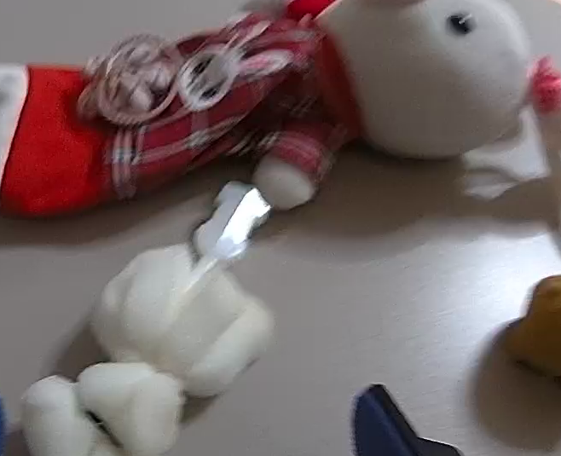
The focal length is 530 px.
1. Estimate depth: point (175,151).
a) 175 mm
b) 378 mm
a) 175 mm
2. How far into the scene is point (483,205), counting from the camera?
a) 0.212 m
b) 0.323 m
a) 0.212 m
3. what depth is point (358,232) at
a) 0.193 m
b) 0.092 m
a) 0.193 m
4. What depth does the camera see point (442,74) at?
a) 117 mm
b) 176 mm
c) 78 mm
b) 176 mm
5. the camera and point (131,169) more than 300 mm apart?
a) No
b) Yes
a) No
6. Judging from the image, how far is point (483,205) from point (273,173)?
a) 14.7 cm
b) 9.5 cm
b) 9.5 cm
